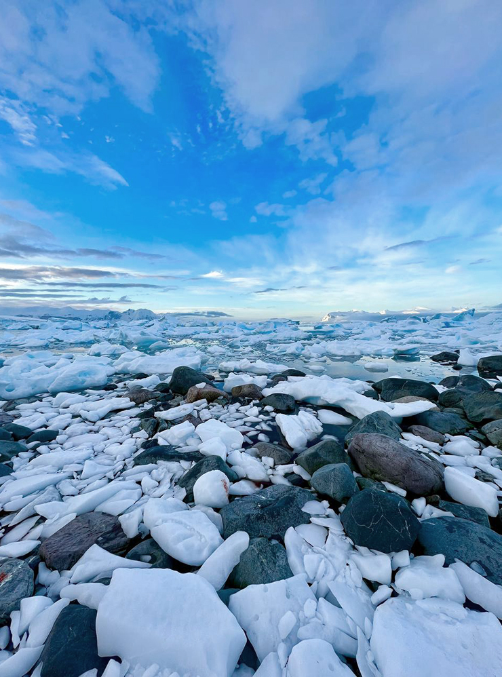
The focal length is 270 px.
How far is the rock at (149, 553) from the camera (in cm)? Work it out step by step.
Edge pixels: (129, 550), (173, 567)
Physical size ≈ 31.0 cm
Size in the image = √((173 − 129)² + (567 − 550)²) = 47 px
Distance from the camera = focal length × physical size / size in the image = 270 × 31.0 / 47 = 178.1 cm
